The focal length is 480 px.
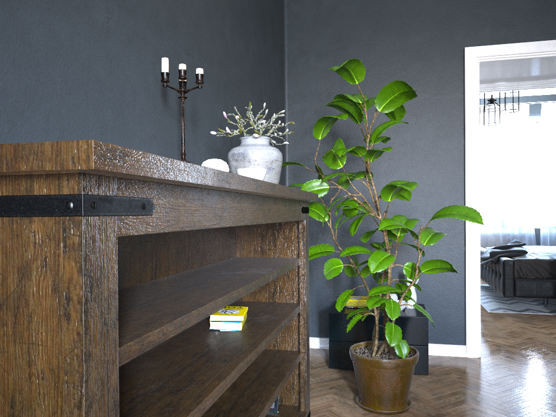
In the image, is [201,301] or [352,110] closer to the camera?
[201,301]

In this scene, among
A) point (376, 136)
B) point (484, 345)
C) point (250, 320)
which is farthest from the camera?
point (484, 345)

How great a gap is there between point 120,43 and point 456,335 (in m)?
3.11

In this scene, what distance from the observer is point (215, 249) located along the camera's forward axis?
223 centimetres

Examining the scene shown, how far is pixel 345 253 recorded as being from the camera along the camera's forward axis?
270cm

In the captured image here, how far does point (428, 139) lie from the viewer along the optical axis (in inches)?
143

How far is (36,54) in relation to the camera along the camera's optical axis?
1.18 meters

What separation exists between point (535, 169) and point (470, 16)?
5.33m

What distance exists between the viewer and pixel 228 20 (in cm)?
256

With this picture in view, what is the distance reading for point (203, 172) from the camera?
99cm

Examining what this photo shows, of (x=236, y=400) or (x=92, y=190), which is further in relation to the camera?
(x=236, y=400)

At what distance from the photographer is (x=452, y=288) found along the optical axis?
11.8ft

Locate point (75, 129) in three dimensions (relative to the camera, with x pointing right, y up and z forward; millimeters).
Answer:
(-556, 238, 1322)

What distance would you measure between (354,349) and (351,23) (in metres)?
2.48

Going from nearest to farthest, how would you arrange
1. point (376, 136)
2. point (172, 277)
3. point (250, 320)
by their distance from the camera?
point (172, 277) → point (250, 320) → point (376, 136)

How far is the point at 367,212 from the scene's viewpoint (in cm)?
262

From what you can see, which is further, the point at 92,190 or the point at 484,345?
the point at 484,345

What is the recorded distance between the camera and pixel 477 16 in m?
3.54

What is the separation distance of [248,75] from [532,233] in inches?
252

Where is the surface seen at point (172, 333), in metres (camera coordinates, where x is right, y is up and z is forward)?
(-0.22, -0.25, 1.02)

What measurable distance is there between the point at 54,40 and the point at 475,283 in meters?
3.20

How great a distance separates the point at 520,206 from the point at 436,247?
4855 mm

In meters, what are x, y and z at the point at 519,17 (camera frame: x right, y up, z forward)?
(1.74, 1.43, 3.48)
